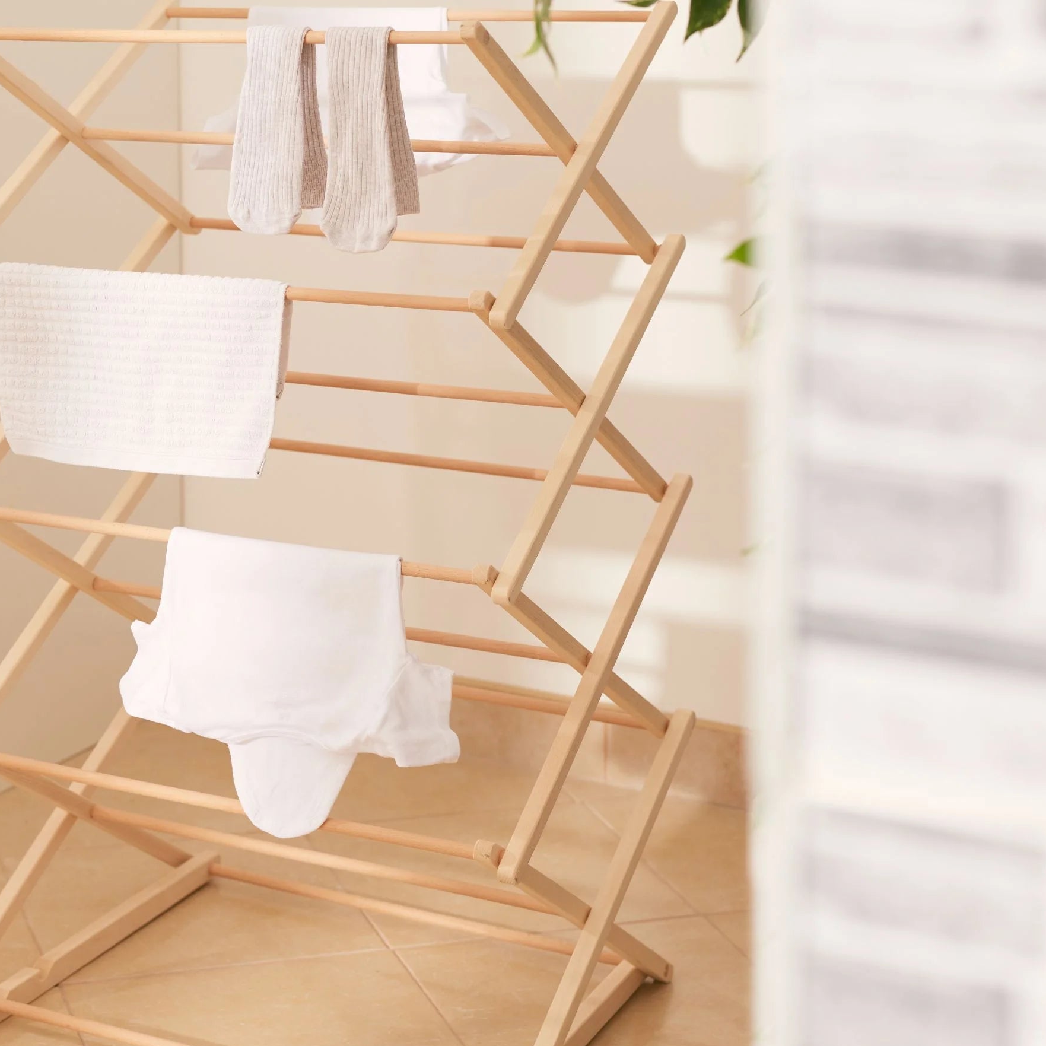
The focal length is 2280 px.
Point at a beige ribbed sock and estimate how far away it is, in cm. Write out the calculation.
Position in the image: (365, 142)
Edge pixels: (362, 28), (370, 251)
Size in pixels = √((370 − 362)² + (251 − 28)²) = 223 px
Actual size ≈ 22.4 cm
Depth = focal length × actual size ÷ size in pixels = 2280 × 22.4 ÷ 223 = 229.0 cm
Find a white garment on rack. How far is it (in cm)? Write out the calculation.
Position in the image: (287, 668)
Edge pixels: (161, 595), (452, 761)
Size in pixels = √((452 − 161)² + (761 − 595)²) = 335 px
Actual size ≈ 35.4 cm
Depth = focal length × actual size ÷ size in pixels = 2280 × 35.4 ÷ 335 = 240.9 cm
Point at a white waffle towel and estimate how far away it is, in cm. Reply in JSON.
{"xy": [137, 367], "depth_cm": 242.7}
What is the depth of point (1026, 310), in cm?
120.3
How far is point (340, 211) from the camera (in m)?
2.310
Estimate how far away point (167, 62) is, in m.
3.439
